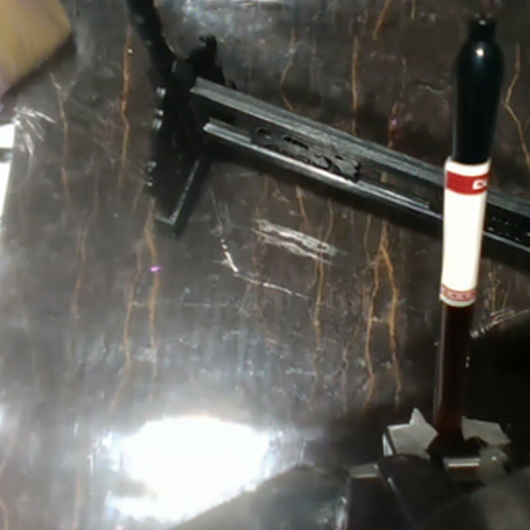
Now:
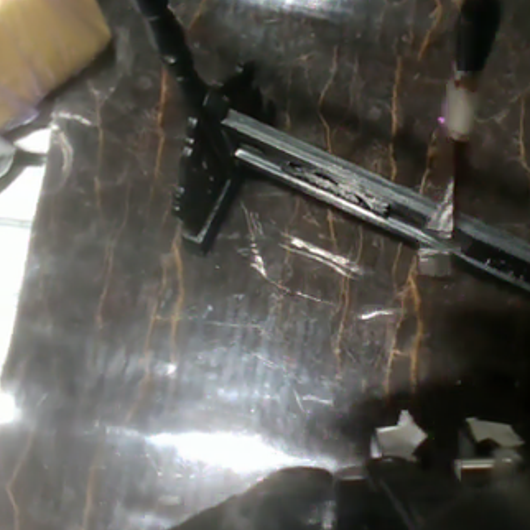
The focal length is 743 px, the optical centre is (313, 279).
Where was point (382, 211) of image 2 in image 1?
[352, 173]
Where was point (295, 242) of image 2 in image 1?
[267, 220]
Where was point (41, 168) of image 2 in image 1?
[7, 164]
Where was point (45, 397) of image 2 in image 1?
[25, 392]
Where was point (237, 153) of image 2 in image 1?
[206, 128]
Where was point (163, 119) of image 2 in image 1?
[127, 107]
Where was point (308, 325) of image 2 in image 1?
[285, 299]
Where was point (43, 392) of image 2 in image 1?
[23, 387]
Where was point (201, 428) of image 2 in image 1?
[187, 410]
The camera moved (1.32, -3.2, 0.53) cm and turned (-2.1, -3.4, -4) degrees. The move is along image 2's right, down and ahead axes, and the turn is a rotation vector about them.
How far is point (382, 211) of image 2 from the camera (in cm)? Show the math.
In image 1: (352, 173)
Lens distortion: small
With the camera's turn undone = (352, 173) rotated by (2.1, 3.4, 4) degrees = (405, 149)
Disparity in y = 149 - 211 = -62 px
Pixels from centre = 149 - 279 = -130 px
Depth = (focal length · move down - pixels from centre · move ahead) / disparity = (743 · (-3.2) - (-130) · 0.53) / (-62) = (-2377.6 - (-68.9)) / (-62) = -2308.7 / (-62) = 37.2 cm
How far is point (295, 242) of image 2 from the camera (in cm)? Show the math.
In image 1: (267, 220)
Lens distortion: small
With the camera's turn undone = (267, 220) rotated by (2.1, 3.4, 4) degrees = (316, 191)
Disparity in y = 191 - 242 = -51 px
Pixels from centre = 191 - 279 = -88 px
Depth = (focal length · move down - pixels from centre · move ahead) / disparity = (743 · (-3.2) - (-88) · 0.53) / (-51) = (-2377.6 - (-46.64)) / (-51) = -2330.96 / (-51) = 45.7 cm
